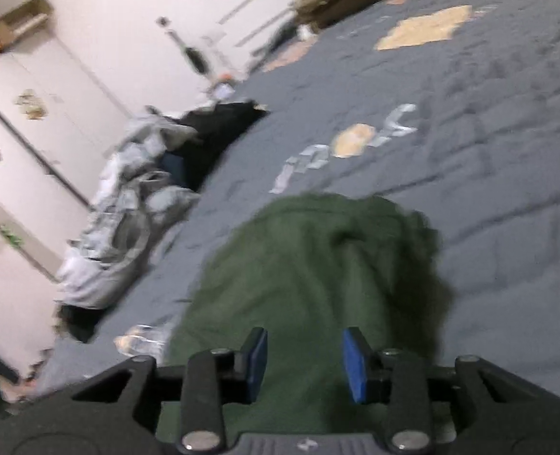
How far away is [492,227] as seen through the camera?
8.30 inches

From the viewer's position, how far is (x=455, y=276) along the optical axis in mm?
209

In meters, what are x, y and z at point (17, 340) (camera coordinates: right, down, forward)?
(-1.761, 0.703, 1.800)

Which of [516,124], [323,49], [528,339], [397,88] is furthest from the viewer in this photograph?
[323,49]

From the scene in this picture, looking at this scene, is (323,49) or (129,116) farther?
(129,116)

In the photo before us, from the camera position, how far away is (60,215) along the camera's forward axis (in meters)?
1.891

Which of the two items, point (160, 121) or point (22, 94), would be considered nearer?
point (160, 121)

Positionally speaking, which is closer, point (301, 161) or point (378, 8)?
point (301, 161)

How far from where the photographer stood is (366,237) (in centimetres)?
21.1

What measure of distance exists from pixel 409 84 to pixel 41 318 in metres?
2.490

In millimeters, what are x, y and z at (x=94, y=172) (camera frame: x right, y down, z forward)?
(-1222, -374, 2106)

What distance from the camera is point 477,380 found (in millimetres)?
73

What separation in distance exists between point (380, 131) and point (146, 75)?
219.3cm

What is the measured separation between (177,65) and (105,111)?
26.85 inches

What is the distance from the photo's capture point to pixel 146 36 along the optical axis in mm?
1890

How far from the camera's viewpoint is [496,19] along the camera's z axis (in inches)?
16.75

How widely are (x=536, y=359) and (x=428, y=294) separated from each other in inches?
3.47

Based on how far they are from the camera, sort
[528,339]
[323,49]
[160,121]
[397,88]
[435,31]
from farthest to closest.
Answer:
1. [323,49]
2. [160,121]
3. [435,31]
4. [397,88]
5. [528,339]

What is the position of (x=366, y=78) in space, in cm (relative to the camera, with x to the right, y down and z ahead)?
(14.4, -25.9, 56.5)

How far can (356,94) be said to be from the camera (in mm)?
535

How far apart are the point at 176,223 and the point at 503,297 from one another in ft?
1.792

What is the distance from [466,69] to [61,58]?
8.729 ft

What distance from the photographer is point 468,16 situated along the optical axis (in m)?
0.501
